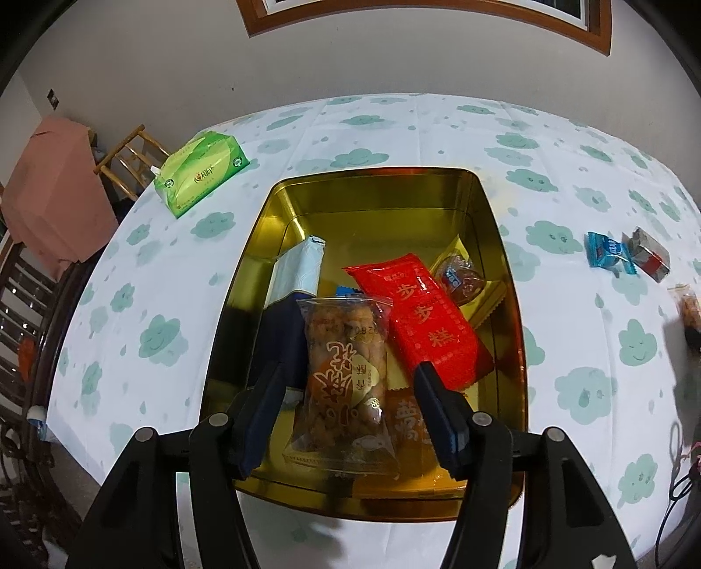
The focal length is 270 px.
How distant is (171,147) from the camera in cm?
117.6

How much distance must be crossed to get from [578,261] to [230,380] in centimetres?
30.1

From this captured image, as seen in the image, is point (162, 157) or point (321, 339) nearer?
point (321, 339)

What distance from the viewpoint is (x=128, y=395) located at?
0.636 ft

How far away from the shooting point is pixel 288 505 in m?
0.097

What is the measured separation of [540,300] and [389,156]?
0.759 ft

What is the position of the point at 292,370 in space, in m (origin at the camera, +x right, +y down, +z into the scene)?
(-0.031, 0.040, 0.143)

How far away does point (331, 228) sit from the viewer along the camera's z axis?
9.46 inches

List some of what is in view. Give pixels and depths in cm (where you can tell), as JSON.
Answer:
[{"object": "green tissue pack", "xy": [202, 176], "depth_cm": 29.8}, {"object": "pale blue pack", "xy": [298, 272], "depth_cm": 17.2}, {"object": "gold tin", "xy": [486, 212], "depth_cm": 16.7}, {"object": "wooden chair", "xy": [127, 163]}, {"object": "red packet", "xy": [421, 315], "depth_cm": 15.6}, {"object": "wrapped round pastry", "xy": [460, 275], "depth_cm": 16.4}]

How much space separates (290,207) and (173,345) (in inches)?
6.73

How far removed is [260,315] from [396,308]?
0.345 ft

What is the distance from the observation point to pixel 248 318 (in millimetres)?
183

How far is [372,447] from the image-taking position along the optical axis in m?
0.115

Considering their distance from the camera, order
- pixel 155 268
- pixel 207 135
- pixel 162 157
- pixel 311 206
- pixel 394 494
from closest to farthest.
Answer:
pixel 394 494 < pixel 311 206 < pixel 155 268 < pixel 207 135 < pixel 162 157

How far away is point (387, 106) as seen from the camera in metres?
0.373

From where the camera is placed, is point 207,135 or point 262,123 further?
point 262,123

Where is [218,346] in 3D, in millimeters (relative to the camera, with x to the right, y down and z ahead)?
(-80, 30, 149)

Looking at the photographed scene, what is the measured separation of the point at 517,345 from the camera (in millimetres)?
118
